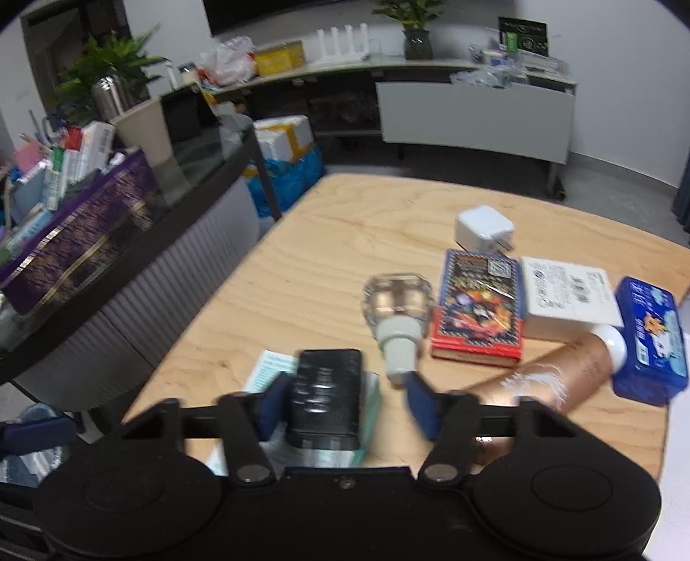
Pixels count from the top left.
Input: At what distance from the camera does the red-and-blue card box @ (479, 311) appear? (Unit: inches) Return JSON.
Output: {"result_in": 7.7}
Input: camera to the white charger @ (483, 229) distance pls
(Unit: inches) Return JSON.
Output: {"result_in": 9.4}
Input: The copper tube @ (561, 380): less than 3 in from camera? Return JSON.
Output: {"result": false}
